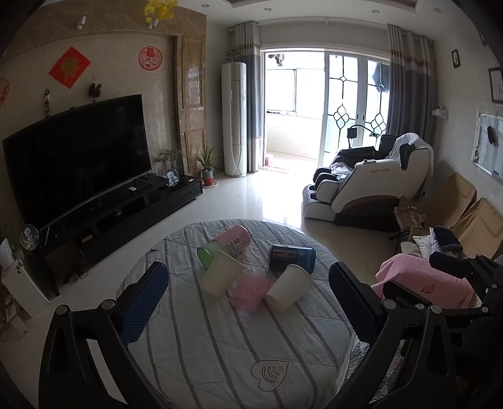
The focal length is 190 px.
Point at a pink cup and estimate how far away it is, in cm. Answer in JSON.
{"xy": [250, 293], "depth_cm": 35.1}
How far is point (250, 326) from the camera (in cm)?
32.9
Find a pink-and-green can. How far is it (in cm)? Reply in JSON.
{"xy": [226, 245], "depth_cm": 46.2}
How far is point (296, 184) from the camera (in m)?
2.69
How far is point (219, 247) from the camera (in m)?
0.45
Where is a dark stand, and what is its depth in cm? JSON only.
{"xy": [141, 203], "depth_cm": 169.8}
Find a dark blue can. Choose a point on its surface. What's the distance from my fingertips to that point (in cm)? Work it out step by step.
Where the fingertips would meet: pixel (246, 257), depth: about 13.1 cm
Dark blue can: pixel (292, 258), depth: about 42.7 cm
Forward = object depth - fingertip depth = 42.7 - 13.1 = 29.6 cm
Right of the fingertips: about 10.5 cm
Down from the fingertips: about 8.3 cm
Total distance = sqrt(forward^2 + right^2 + down^2) = sqrt(29.6^2 + 10.5^2 + 8.3^2) = 32.5 cm
